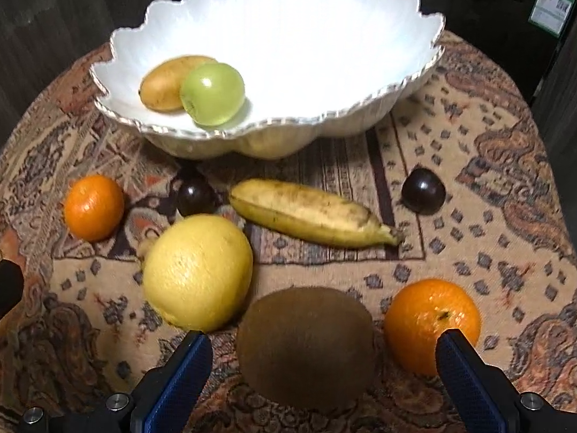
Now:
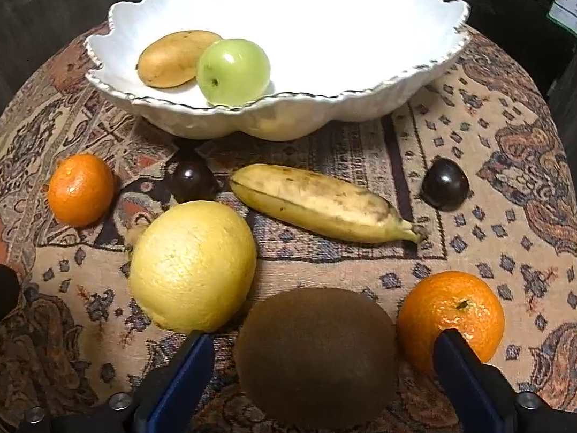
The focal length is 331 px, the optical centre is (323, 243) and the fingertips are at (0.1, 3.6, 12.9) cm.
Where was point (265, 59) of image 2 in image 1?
[241, 81]
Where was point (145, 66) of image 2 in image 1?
[147, 92]
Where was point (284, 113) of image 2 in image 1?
[272, 136]
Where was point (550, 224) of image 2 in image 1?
[528, 222]
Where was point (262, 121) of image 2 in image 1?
[253, 143]
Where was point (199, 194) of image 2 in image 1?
[201, 209]
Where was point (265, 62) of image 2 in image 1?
[240, 85]
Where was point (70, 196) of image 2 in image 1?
[85, 213]
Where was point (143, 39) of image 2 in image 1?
[144, 66]
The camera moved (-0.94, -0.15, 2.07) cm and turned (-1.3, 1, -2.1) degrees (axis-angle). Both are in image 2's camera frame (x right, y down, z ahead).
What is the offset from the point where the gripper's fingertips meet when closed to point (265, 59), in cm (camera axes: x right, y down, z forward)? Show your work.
Same point in image 1: (241, 81)
Lens distortion: too large to triangulate
Estimated depth: about 18.1 cm
Right of the camera: about -3.6 cm
Down from the camera: about -11.5 cm
From the fingertips = (right, down, depth) - fingertips = (-3.6, -11.5, 18.1) - (0.1, 3.6, 12.9) = (-3.7, -15.1, 5.2) cm
Would the fingertips close on that exact spot? no
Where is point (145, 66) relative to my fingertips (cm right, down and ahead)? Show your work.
Same point in image 1: (147, 92)
Lens distortion: too large to triangulate
Estimated depth: about 18.3 cm
Right of the camera: about -12.5 cm
Down from the camera: about -12.4 cm
From the fingertips = (right, down, depth) - fingertips = (-12.5, -12.4, 18.3) - (0.1, 3.6, 12.9) = (-12.6, -16.0, 5.4) cm
Would the fingertips close on that exact spot? no
